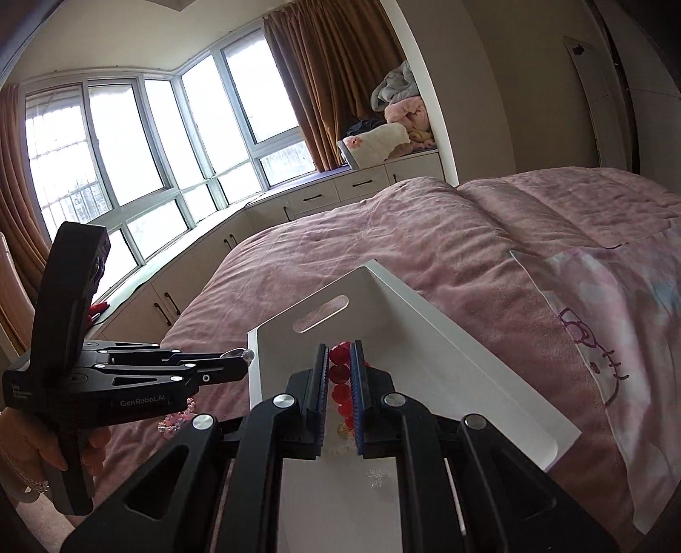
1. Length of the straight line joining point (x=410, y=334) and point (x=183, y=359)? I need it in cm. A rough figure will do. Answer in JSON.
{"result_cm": 22}
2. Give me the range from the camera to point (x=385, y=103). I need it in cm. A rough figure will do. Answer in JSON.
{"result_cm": 160}
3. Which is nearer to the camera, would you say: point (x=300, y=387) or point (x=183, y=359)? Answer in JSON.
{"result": "point (x=300, y=387)"}
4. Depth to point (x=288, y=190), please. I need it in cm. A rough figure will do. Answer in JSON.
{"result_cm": 173}
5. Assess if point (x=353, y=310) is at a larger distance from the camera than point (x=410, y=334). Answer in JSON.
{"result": true}
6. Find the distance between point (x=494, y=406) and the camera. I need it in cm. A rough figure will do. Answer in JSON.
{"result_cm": 14}
